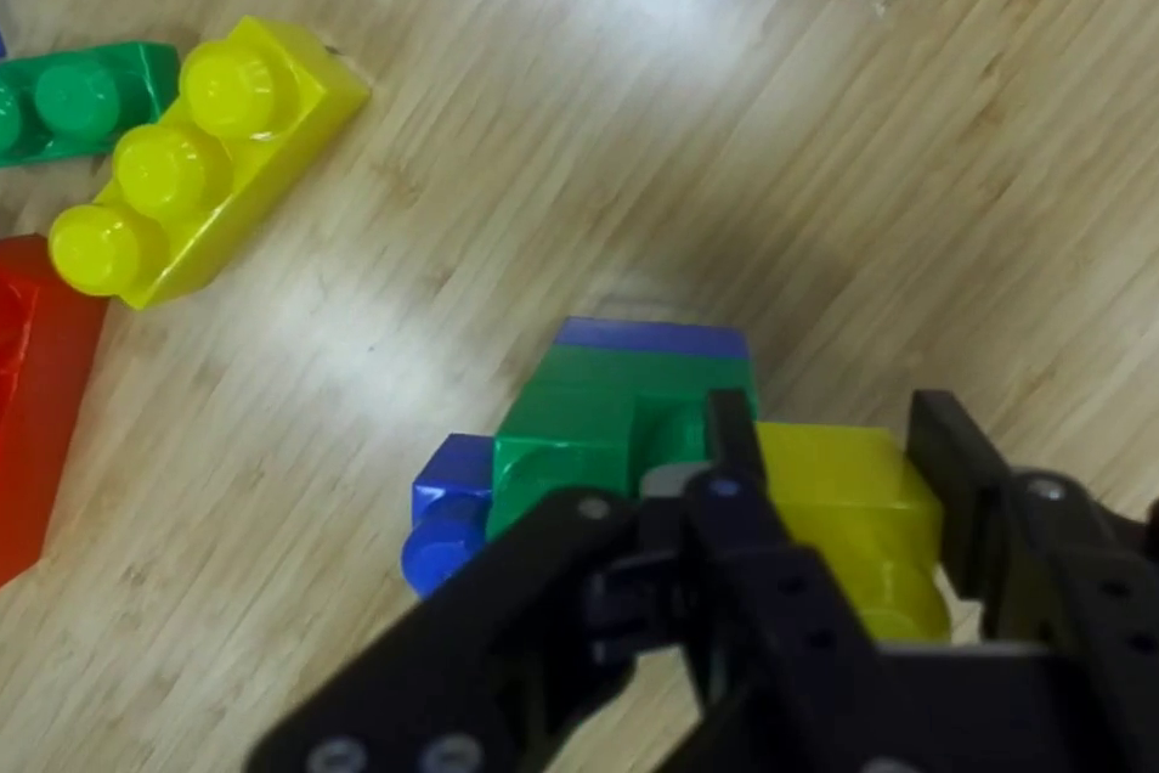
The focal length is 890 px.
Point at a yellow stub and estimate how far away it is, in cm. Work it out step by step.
Location: (207, 167)
Endpoints: (94, 293), (312, 36)
Size in pixels = sqrt((312 - 94)^2 + (293 - 36)^2) = 337 px
Physical size ≈ 10.0 cm
Depth = focal length * physical size / size in pixels = 890 * 10.0 / 337 = 26.4 cm
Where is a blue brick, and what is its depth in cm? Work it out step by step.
Location: (719, 343)
Endpoints: (560, 330), (746, 344)
Size in pixels = sqrt((746 - 560)^2 + (344 - 330)^2) = 187 px
Physical size ≈ 6.0 cm
Depth = focal length * physical size / size in pixels = 890 * 6.0 / 187 = 28.6 cm
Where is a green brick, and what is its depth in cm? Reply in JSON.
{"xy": [44, 108], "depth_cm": 26.3}
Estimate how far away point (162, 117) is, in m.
0.283
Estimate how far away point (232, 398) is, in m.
0.323
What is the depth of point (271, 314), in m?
0.315
